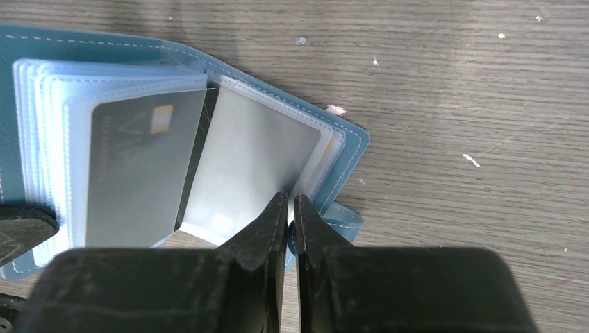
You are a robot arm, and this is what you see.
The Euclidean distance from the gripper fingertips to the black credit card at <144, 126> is three inches.
